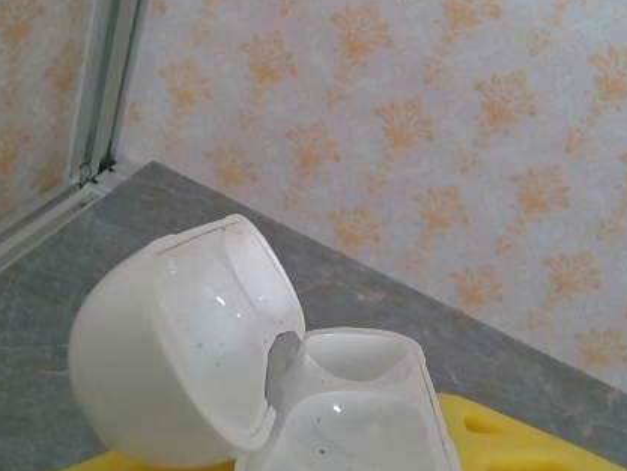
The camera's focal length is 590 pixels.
Say whether the cream wallpaper at x=540, y=75 sits closer to the lens than the glossy white charging case at x=316, y=438 does. (Y/N) Answer: N
Quick check: how far is the cream wallpaper at x=540, y=75 from the glossy white charging case at x=316, y=438, in inches? Answer: 19.5
Report the depth value at pixel x=477, y=77. [inches] Answer: 20.1
